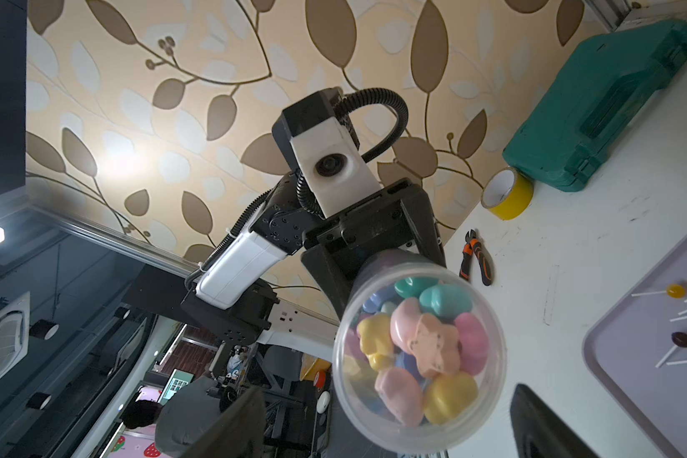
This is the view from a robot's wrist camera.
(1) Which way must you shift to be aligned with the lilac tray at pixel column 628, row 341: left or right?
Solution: right
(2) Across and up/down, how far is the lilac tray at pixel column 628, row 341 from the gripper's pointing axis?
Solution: right: 280 mm and down: 147 mm
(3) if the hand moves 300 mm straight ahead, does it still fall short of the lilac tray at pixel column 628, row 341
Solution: no
